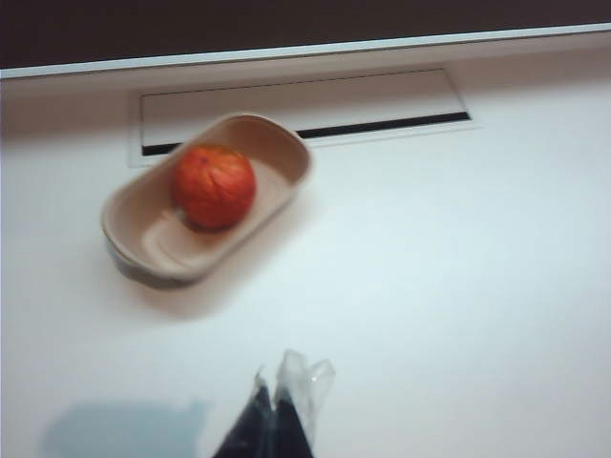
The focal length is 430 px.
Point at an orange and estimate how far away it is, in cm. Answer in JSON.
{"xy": [214, 186], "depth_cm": 35.2}
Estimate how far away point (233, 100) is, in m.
0.50
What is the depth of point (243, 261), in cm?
38.9
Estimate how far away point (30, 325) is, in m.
0.35
